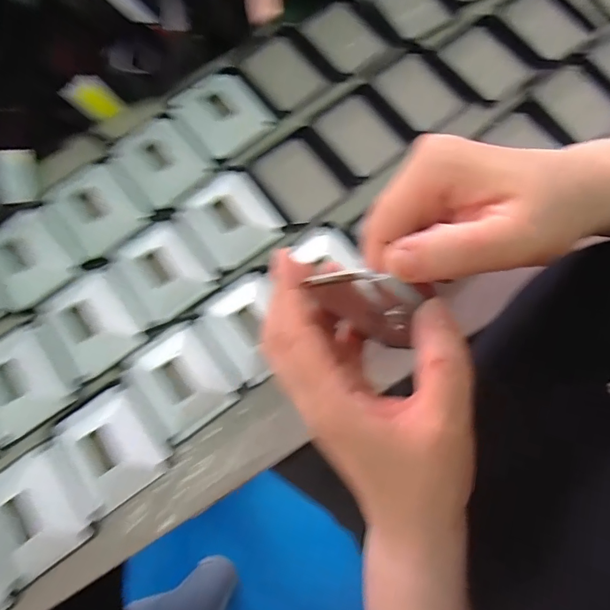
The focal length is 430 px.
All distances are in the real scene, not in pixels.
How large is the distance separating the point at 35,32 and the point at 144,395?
31.3 cm

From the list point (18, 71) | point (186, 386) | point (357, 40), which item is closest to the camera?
point (186, 386)

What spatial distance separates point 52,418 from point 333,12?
0.438 metres

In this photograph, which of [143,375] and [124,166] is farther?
[124,166]

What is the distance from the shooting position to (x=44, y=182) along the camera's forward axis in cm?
37.2

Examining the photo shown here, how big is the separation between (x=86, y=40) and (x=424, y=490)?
429mm

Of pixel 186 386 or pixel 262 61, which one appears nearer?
pixel 186 386

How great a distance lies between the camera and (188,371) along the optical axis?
31.9 centimetres

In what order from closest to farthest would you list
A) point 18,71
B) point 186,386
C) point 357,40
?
1. point 186,386
2. point 18,71
3. point 357,40

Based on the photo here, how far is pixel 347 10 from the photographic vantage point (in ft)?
1.358

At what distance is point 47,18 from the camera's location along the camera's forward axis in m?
0.352

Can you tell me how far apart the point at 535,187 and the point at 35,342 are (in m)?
0.352

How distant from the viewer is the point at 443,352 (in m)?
0.168

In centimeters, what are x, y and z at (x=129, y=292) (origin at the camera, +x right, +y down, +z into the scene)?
(-14.1, -1.0, 34.4)

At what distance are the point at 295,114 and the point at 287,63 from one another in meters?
0.060

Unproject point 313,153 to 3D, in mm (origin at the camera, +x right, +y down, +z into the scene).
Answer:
(7, -133, 374)

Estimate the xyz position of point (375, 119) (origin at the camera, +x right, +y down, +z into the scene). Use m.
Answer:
(0.062, -0.165, 0.379)

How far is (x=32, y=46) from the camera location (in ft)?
1.170

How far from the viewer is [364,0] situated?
417 mm

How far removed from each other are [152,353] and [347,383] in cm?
20.1

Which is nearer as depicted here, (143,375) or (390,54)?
(143,375)

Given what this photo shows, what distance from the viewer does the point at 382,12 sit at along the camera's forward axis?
0.412m

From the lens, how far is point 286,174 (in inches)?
14.74
